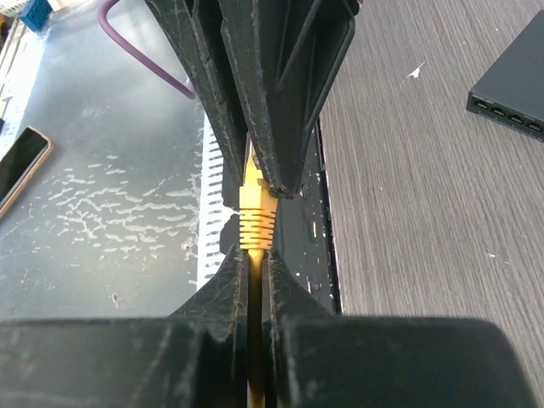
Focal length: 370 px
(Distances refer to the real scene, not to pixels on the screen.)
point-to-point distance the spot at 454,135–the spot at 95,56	21.1 in
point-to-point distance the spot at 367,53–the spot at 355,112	3.0 in
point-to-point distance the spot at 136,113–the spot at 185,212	7.2 in
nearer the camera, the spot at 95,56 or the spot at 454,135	The spot at 454,135
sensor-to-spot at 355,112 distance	14.5 in
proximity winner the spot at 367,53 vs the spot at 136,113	The spot at 367,53
